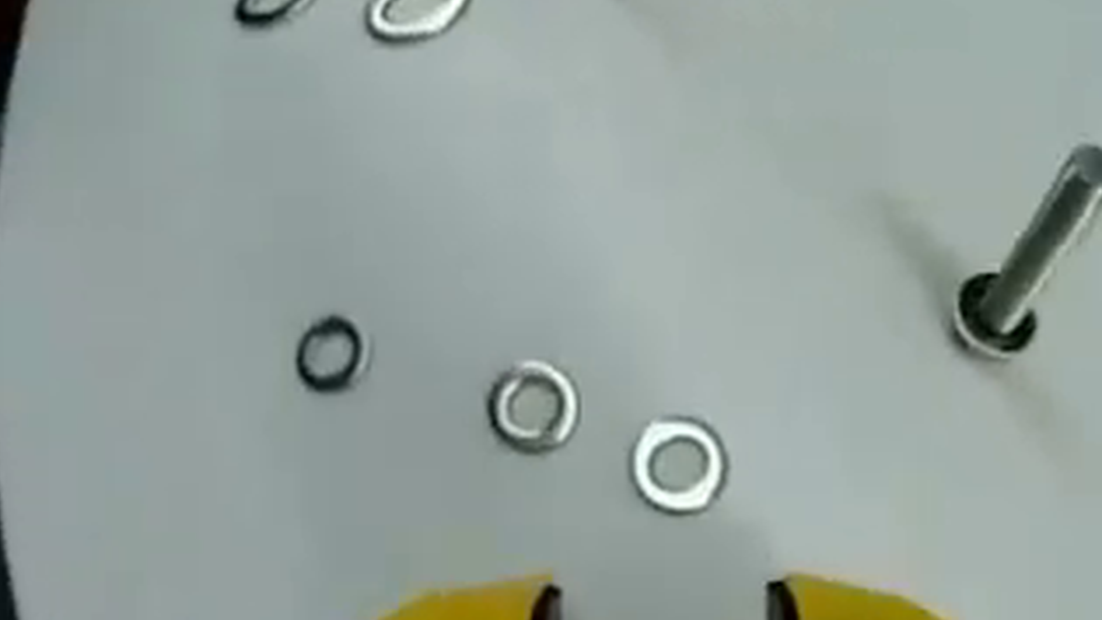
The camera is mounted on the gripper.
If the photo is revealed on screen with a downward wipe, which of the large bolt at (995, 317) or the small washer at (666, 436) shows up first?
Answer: the large bolt
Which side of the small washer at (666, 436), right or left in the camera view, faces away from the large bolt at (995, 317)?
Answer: left
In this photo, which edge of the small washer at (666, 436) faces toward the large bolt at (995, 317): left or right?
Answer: right
